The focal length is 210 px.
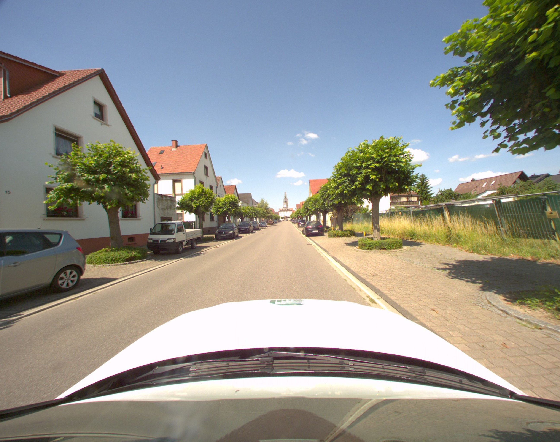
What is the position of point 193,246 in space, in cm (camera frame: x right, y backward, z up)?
(-555, -1293, -161)

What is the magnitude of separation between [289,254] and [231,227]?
485 inches

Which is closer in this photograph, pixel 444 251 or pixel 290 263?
pixel 290 263

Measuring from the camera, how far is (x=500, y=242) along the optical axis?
25.1 feet

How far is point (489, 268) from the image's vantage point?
543 centimetres

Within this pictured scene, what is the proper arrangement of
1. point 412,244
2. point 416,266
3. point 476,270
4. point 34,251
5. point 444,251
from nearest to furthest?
point 34,251 → point 476,270 → point 416,266 → point 444,251 → point 412,244

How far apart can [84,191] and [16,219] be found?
3257mm

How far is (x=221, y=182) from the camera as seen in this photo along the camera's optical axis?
3495 centimetres

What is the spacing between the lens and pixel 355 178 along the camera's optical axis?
9.35 metres

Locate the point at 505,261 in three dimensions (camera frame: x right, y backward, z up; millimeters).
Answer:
(6275, -5950, -1176)

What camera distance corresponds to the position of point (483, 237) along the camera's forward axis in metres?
7.71

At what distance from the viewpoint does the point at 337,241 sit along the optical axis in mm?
13934

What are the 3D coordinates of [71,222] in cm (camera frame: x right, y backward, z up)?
(-1048, -1036, -14)

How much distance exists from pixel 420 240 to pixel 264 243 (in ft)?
30.2

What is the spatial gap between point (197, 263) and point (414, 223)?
1161cm

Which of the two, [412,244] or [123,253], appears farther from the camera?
[412,244]

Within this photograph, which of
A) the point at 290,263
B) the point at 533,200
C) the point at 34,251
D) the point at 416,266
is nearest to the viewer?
the point at 34,251

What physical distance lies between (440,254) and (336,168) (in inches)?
212

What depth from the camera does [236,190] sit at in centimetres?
4440

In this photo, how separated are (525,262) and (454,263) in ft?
5.40

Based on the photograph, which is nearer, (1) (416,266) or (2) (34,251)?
(2) (34,251)

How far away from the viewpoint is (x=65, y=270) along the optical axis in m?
5.22

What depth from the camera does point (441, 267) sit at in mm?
5905
